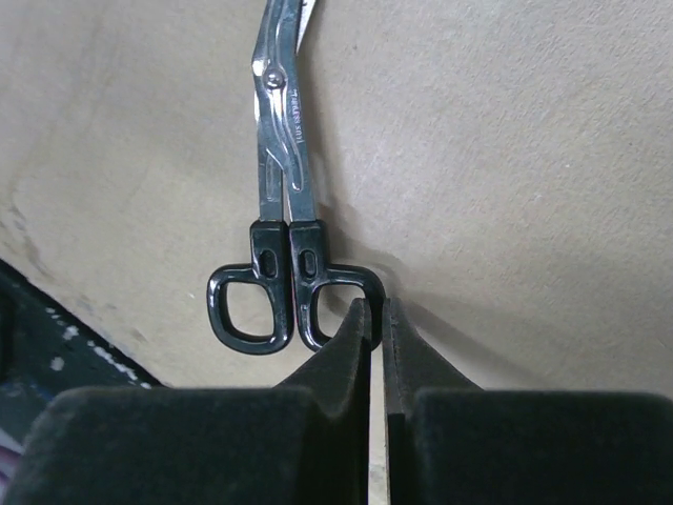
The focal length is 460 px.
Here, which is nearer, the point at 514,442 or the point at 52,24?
the point at 514,442

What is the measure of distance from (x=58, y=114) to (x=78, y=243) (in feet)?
0.197

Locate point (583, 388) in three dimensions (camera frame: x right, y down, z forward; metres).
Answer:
(0.078, 0.043, 0.137)

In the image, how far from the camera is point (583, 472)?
2.9 centimetres

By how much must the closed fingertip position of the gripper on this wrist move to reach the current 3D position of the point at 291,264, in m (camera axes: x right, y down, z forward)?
(-0.028, -0.014, 0.004)

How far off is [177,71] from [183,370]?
0.136 metres

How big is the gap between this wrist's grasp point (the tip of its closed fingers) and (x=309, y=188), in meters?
0.044

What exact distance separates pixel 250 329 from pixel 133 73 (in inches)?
4.27

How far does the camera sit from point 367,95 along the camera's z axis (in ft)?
0.457

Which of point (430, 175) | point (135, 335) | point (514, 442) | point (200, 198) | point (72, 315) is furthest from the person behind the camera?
point (72, 315)

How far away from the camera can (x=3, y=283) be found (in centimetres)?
26.9

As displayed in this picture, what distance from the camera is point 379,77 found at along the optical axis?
136mm

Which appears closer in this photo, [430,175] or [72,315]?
[430,175]

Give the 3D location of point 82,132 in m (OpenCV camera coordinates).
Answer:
(-0.106, -0.051, 0.203)

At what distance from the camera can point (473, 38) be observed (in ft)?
0.394

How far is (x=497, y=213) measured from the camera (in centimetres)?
13.2

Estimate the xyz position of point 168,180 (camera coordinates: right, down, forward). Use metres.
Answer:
(-0.066, -0.029, 0.189)

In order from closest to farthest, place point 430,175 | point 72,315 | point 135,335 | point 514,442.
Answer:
1. point 514,442
2. point 430,175
3. point 135,335
4. point 72,315

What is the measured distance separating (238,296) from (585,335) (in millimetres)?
132

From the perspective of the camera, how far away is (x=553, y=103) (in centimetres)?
11.6

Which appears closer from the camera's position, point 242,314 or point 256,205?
point 256,205

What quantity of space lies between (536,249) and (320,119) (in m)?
0.079

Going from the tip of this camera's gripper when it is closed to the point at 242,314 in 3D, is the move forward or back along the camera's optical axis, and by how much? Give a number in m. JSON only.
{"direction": "forward", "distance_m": 0.047}

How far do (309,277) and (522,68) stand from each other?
0.088 metres

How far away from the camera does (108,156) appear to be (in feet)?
0.658

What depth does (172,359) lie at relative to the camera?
0.228m

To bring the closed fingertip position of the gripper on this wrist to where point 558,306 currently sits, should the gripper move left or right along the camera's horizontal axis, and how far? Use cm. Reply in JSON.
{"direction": "right", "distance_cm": 5.4}
